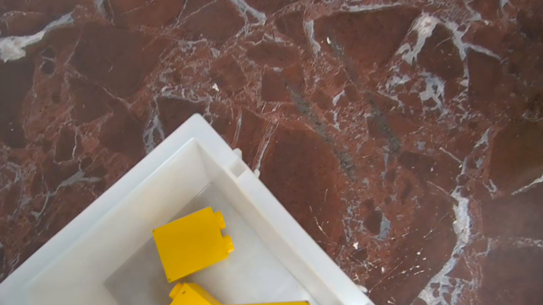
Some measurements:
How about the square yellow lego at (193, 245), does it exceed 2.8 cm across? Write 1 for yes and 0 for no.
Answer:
1
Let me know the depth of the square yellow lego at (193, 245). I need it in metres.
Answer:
0.187 m from the camera.
